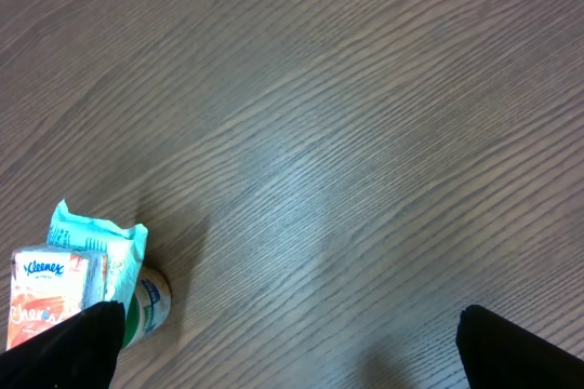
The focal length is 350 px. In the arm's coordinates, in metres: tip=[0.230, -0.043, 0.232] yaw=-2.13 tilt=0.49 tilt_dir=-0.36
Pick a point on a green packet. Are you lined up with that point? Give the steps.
Green packet: at (80, 232)
Spot straight below the gripper: (321, 242)
Gap right in the image ~ -0.170 m
Gap up in the image ~ 0.014 m
Image right, in the arm's axes = (cos(yaw), sin(yaw)) = (cos(-2.13), sin(-2.13)) = (-0.531, -0.848)
Image up, in the arm's axes = (-sin(yaw), cos(yaw)) = (0.848, -0.531)
Move = gap right * image right + gap up * image up = -0.170 * (-0.531, -0.848) + 0.014 * (0.848, -0.531) = (0.102, 0.137) m
Goal = tip + move = (0.230, -0.043) + (0.102, 0.137) = (0.332, 0.094) m
Distance to move = sqrt(0.102**2 + 0.137**2) = 0.171 m
Lined up (within 0.02 m)? 0.171 >= 0.02, so no
